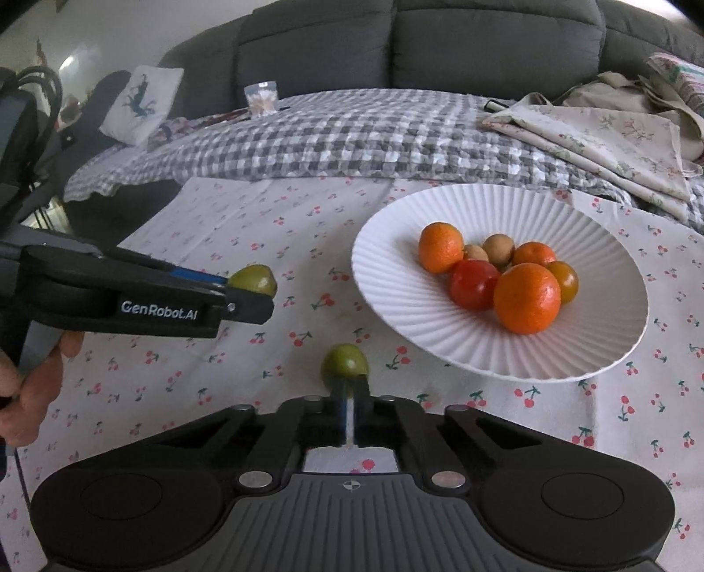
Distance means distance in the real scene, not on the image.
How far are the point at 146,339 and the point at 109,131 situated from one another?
1.400 m

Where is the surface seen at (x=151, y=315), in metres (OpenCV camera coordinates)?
(-0.070, 0.009, 0.100)

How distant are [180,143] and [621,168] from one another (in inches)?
33.04

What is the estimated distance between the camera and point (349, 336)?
222 millimetres

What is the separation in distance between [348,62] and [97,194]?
831 mm

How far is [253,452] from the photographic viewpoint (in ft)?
0.210

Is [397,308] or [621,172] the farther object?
[621,172]

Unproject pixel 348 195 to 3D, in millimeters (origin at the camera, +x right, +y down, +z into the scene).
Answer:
(-4, -108, 383)

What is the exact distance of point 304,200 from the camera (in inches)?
15.50

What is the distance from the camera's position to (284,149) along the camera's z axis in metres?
0.458

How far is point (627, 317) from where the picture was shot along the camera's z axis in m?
0.150

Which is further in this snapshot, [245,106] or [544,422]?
[245,106]

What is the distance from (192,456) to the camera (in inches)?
2.31

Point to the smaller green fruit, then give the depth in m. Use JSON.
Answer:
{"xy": [344, 360], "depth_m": 0.177}

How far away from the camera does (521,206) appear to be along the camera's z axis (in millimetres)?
264

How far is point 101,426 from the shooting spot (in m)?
0.180

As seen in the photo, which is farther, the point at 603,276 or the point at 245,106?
the point at 245,106

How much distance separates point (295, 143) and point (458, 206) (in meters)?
0.289
